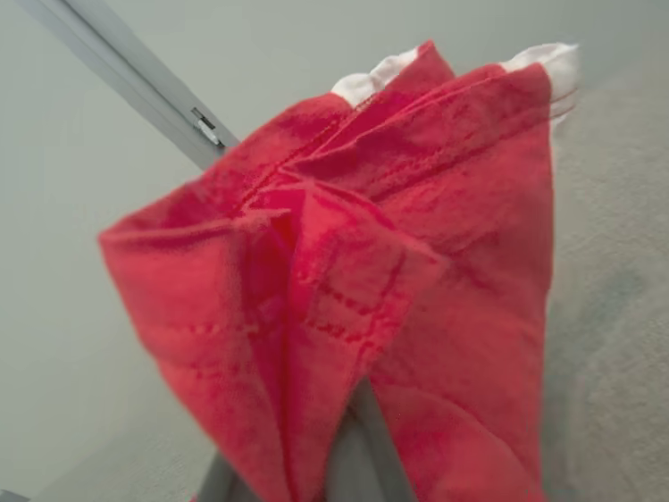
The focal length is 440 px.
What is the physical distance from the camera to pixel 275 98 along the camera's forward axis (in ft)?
1.849

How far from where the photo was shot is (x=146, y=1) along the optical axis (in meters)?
0.490

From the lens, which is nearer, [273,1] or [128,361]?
[273,1]

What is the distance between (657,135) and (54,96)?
60.2 cm

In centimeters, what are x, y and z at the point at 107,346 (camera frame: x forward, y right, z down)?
(74.8, -40.5, 17.0)

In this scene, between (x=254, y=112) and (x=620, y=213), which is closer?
(x=620, y=213)

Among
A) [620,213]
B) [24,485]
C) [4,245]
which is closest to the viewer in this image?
[620,213]

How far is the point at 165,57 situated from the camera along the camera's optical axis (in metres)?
0.522

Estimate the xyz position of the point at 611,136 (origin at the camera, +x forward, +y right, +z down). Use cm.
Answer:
(27.4, 16.3, -6.7)

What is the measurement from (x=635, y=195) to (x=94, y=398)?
2.987ft

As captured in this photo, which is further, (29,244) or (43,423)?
(43,423)

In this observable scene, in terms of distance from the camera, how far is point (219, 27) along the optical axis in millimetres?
513

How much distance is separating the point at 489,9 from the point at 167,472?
0.589 meters

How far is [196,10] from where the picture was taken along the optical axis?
0.501 meters

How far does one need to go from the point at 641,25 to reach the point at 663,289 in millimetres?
541

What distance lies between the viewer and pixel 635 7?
1.833 feet

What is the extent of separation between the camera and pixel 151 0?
0.490m

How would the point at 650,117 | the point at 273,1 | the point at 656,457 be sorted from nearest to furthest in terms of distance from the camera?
the point at 656,457
the point at 650,117
the point at 273,1

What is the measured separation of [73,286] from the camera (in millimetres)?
672

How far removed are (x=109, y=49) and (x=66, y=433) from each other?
0.774 meters

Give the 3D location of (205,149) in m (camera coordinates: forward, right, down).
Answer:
(0.591, -0.174, -0.136)

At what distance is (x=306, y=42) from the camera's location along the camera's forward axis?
0.534 metres

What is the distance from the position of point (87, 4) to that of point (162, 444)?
47.9cm
